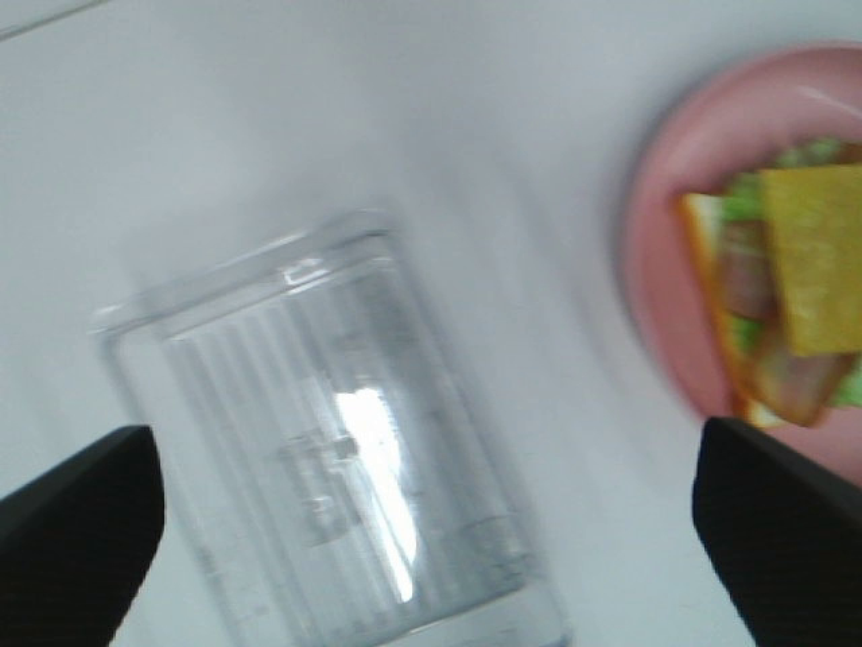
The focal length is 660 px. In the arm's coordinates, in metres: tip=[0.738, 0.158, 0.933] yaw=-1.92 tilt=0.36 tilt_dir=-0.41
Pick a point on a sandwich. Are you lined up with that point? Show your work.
Sandwich: at (773, 241)
Where the gripper would land: (411, 356)
Gap right in the image: about 0.157 m
Gap up in the image: about 0.055 m
Image right, in the arm's axes = (cos(yaw), sin(yaw)) = (cos(-1.92), sin(-1.92)) = (-0.342, -0.940)
Image up, in the arm's axes = (-sin(yaw), cos(yaw)) = (0.940, -0.342)
Move = gap right * image right + gap up * image up = 0.157 * (-0.342, -0.940) + 0.055 * (0.940, -0.342) = (-0.002, -0.166) m
Target = tip + move = (0.738, 0.158) + (-0.002, -0.166) = (0.736, -0.008) m
Length of the move = sqrt((-0.002)^2 + (-0.166)^2) = 0.166 m
Lined up (within 0.02 m)? 0.166 >= 0.02, so no
